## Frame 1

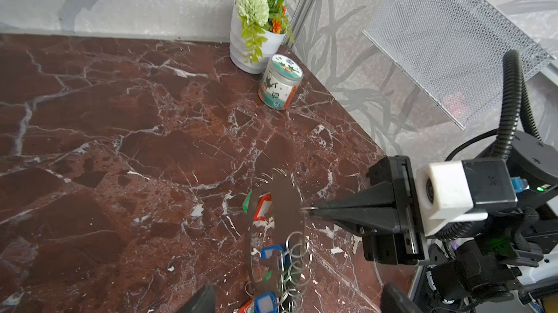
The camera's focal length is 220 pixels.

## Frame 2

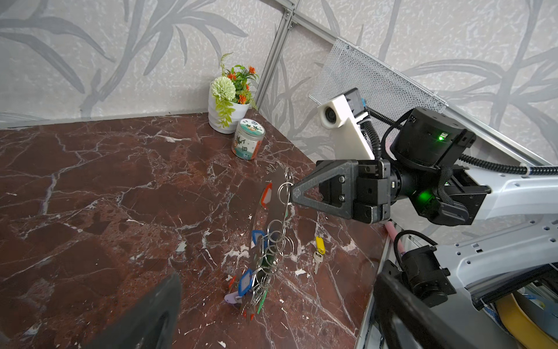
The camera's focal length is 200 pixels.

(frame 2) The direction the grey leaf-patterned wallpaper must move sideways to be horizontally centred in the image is right.
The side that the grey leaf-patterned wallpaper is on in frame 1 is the right.
